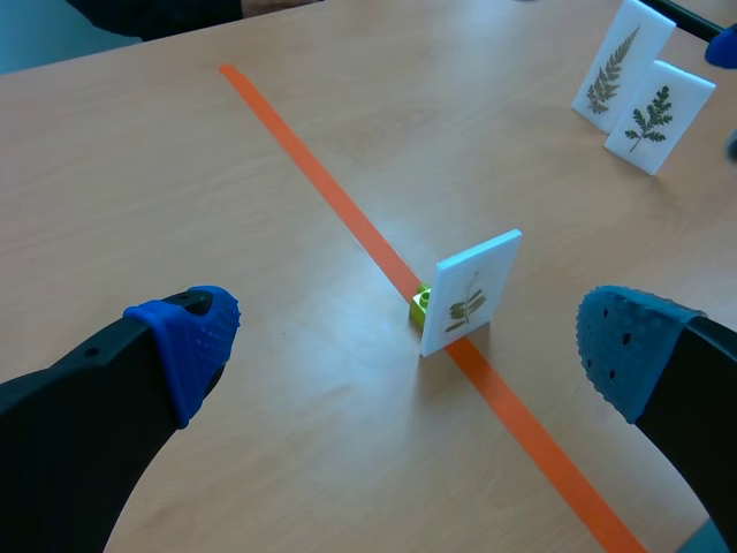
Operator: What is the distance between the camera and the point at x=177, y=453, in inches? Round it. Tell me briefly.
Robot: The camera sees the point at x=177, y=453 at a depth of 11 in.
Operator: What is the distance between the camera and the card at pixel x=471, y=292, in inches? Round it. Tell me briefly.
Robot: The camera sees the card at pixel x=471, y=292 at a depth of 11 in.
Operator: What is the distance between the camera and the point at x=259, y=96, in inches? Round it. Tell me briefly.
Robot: The camera sees the point at x=259, y=96 at a depth of 18 in.
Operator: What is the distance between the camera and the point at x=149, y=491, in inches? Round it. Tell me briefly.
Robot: The camera sees the point at x=149, y=491 at a depth of 10 in.
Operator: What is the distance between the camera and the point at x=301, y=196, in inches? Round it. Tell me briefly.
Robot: The camera sees the point at x=301, y=196 at a depth of 15 in.
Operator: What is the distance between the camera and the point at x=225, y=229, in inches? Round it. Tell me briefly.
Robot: The camera sees the point at x=225, y=229 at a depth of 14 in.
